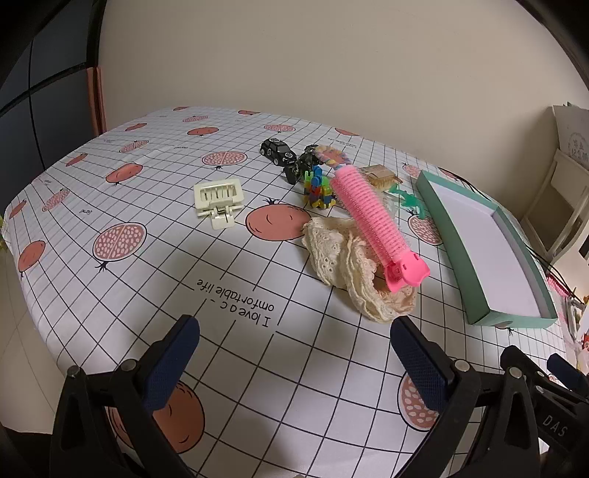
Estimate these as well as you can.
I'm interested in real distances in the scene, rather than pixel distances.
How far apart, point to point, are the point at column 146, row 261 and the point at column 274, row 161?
23.7 centimetres
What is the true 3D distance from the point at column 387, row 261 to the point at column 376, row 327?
5.4 centimetres
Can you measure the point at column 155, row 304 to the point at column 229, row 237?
9.6 centimetres
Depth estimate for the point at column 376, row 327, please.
16.7 centimetres
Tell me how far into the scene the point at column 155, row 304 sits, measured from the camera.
15.3 centimetres
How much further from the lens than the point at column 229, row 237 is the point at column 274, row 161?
11.4 centimetres
